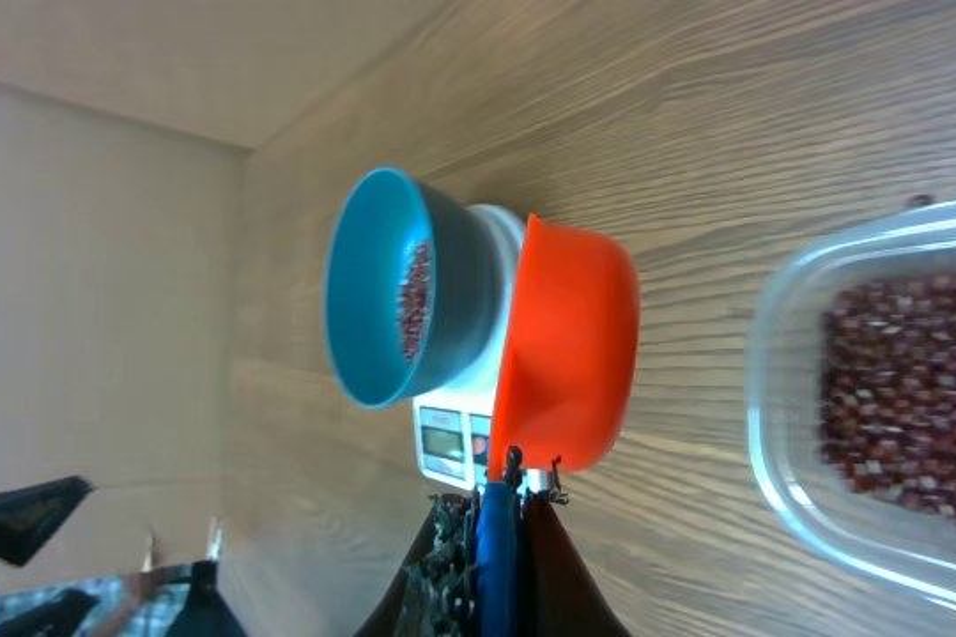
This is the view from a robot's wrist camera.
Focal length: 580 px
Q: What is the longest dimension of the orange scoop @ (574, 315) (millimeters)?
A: 54
